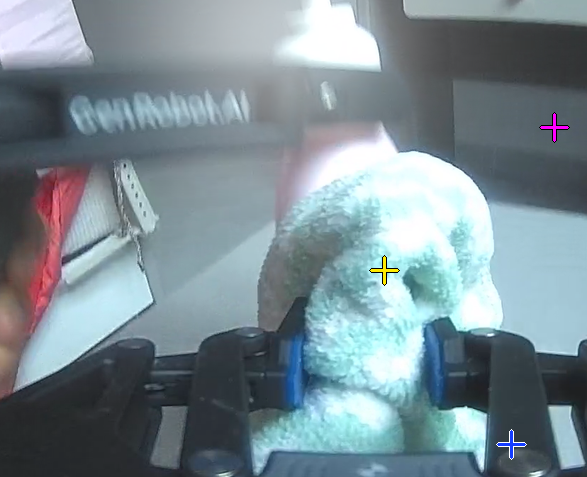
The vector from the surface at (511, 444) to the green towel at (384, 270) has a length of 5cm.
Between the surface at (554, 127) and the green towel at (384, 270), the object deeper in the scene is the surface at (554, 127).
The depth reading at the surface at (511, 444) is 6cm.
